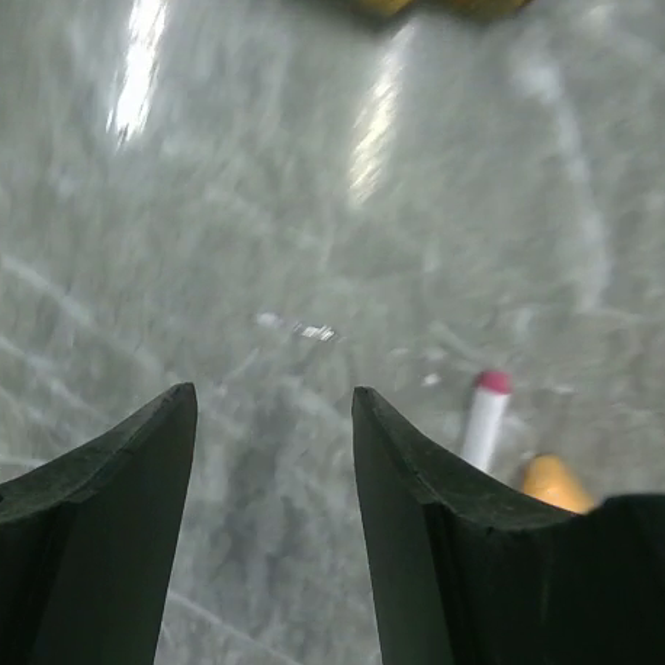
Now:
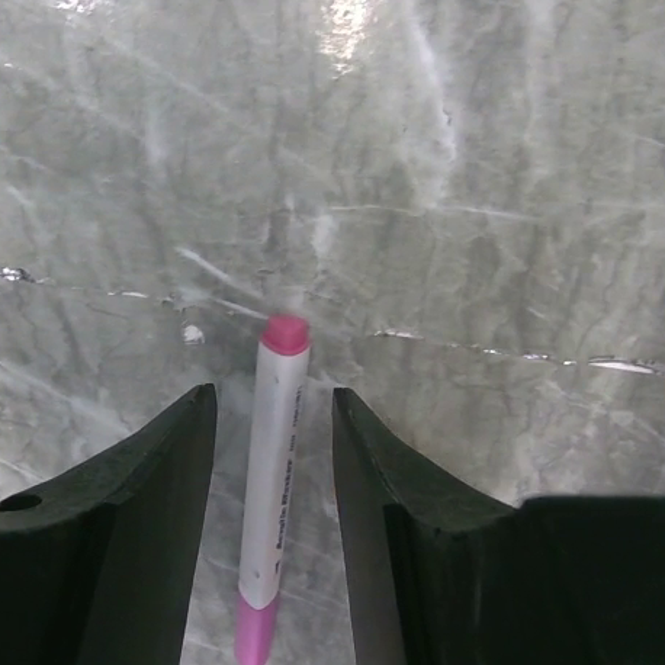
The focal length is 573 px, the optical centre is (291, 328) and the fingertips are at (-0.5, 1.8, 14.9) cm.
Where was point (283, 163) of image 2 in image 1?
[503, 277]
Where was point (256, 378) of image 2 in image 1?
[470, 413]
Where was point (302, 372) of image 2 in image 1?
[501, 410]
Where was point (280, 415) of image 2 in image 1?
[489, 439]
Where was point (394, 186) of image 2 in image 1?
[566, 295]
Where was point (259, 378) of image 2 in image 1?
[473, 412]
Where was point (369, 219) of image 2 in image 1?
[550, 314]
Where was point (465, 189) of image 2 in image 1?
[608, 299]
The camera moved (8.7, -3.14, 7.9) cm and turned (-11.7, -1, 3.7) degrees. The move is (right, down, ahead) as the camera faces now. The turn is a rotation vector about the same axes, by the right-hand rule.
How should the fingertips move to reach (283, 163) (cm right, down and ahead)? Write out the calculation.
Match in image 1: (503, 277)
Lens distortion: small
Corrected for the turn = (503, 277) rotated by (11.7, 1, -3.7) degrees = (516, 140)
Shift in x = 516 - 283 = 233 px
Pixels from centre = 516 - 291 = 225 px
Depth = (focal length · move right - pixels from centre · move ahead) / shift = (573 · 8.7 - 225 · 7.9) / 233 = (4985.1 - 1777.5) / 233 = 3207.6 / 233 = 13.8 cm
Right of the camera = (x - centre x) · depth / focal length = (283 - 291) · 13.8 / 573 = -0.2 cm
Down from the camera = (y - centre y) · depth / focal length = (163 - 328) · 13.8 / 573 = -4.0 cm
Offset = (right, down, depth) - fingertips = (-0.2, -4.0, 13.8) - (-0.5, 1.8, 14.9) = (0.3, -5.8, -1.1) cm
Between the fingers? no
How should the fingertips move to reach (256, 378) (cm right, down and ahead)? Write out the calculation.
Match in image 1: (470, 413)
Lens distortion: small
Corrected for the turn = (470, 413) rotated by (11.7, 1, -3.7) degrees = (481, 284)
Shift in x = 481 - 256 = 225 px
Pixels from centre = 481 - 291 = 190 px
Depth = (focal length · move right - pixels from centre · move ahead) / shift = (573 · 8.7 - 190 · 7.9) / 225 = (4985.1 - 1501) / 225 = 3484.1 / 225 = 15.5 cm
Right of the camera = (x - centre x) · depth / focal length = (256 - 291) · 15.5 / 573 = -0.9 cm
Down from the camera = (y - centre y) · depth / focal length = (378 - 328) · 15.5 / 573 = 1.4 cm
Offset = (right, down, depth) - fingertips = (-0.9, 1.4, 15.5) - (-0.5, 1.8, 14.9) = (-0.4, -0.4, 0.6) cm
Between the fingers? maybe
